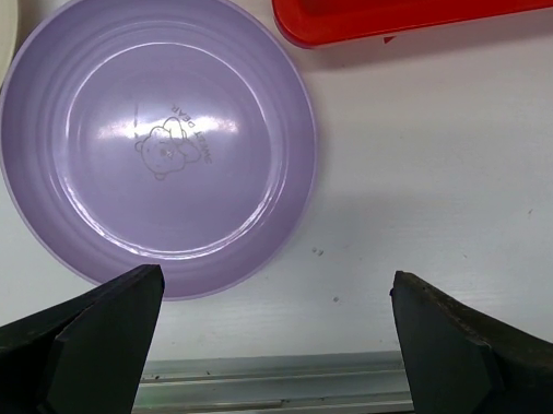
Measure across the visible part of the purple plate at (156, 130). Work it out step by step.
Physical span ≈ 19.7 cm
Opposite edges: (0, 101), (314, 173)
Span in the image = √((314 - 0)² + (173 - 101)²) = 322 px
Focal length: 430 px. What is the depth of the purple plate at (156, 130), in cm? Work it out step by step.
Depth = focal length × physical span / span in the image = 430 × 19.7 / 322 = 26.3 cm
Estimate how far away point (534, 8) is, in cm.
21.9
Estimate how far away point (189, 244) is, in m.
0.303
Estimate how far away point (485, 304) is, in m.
0.335
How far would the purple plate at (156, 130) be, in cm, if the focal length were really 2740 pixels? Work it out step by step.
Depth = focal length × physical span / span in the image = 2740 × 19.7 / 322 = 167.6 cm
